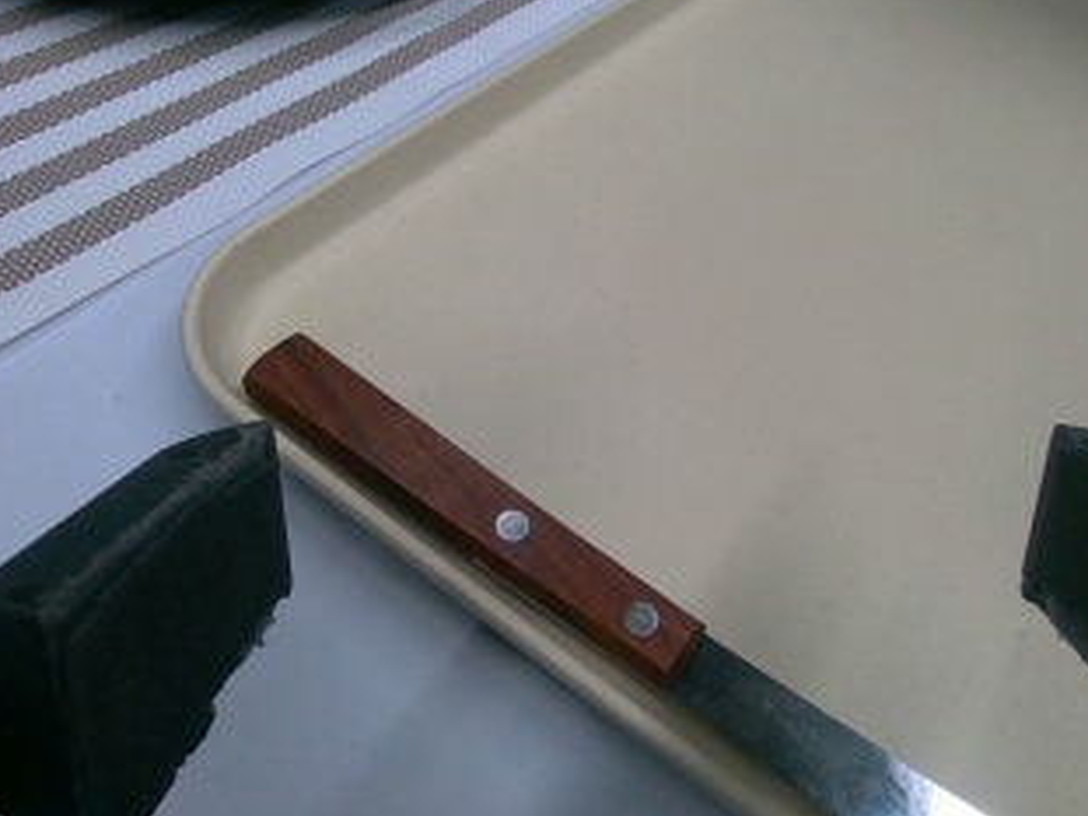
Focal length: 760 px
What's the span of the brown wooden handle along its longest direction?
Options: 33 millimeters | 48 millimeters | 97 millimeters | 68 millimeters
97 millimeters
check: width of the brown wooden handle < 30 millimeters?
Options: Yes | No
Yes
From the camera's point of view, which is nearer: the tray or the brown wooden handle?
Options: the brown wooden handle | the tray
the brown wooden handle
